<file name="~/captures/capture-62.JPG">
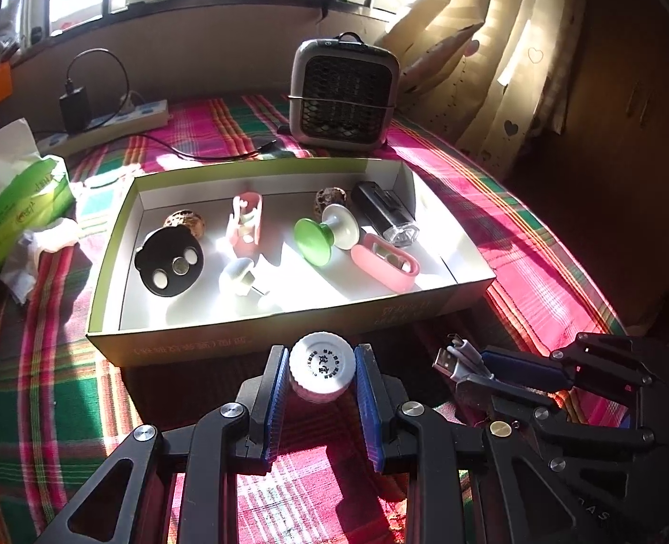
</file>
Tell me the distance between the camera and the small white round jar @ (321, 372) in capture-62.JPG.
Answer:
Approximately 10.7 cm.
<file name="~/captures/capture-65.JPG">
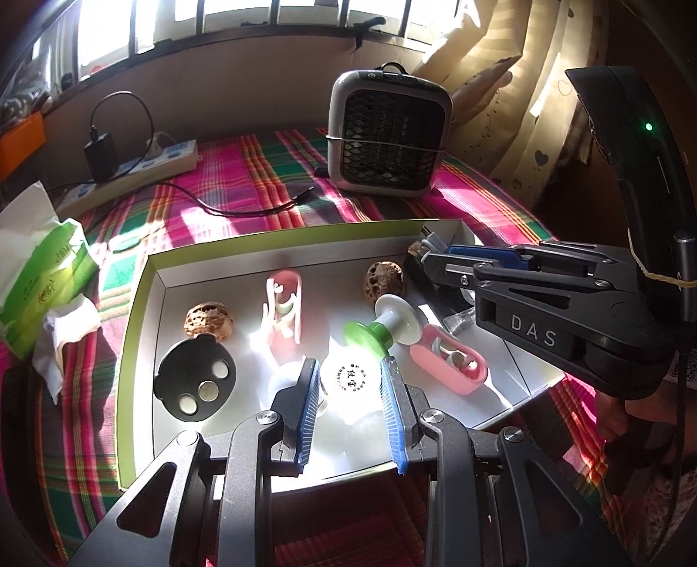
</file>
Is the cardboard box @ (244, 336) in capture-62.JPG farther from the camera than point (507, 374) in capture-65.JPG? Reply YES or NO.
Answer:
NO.
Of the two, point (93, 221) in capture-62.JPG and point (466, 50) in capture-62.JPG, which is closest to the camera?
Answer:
Point (93, 221) in capture-62.JPG.
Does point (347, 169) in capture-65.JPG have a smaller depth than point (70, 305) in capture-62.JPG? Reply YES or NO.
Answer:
NO.
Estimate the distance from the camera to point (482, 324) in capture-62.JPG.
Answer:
Approximately 19.3 cm.
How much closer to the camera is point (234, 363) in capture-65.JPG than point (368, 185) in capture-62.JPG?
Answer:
10.0 cm.
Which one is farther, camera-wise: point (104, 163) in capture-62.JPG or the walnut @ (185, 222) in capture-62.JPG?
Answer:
Point (104, 163) in capture-62.JPG.
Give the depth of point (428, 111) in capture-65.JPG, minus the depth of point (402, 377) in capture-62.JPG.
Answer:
3.8 cm.
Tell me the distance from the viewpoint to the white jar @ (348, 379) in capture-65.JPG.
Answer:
Approximately 10.9 cm.
